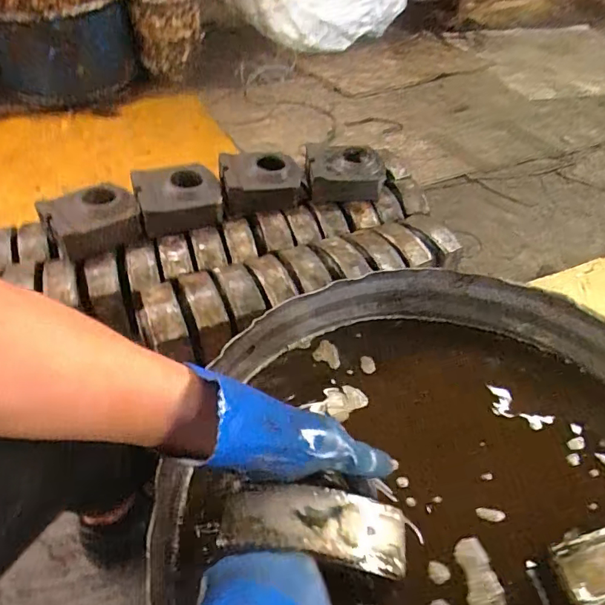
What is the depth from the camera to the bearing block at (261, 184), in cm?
117.0
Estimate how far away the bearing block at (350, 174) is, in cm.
119.1
